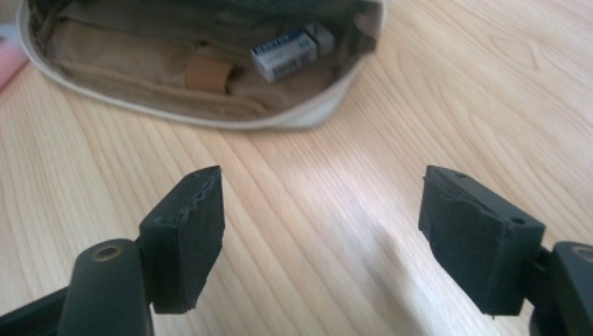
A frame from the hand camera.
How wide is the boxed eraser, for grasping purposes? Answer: 0.020 metres
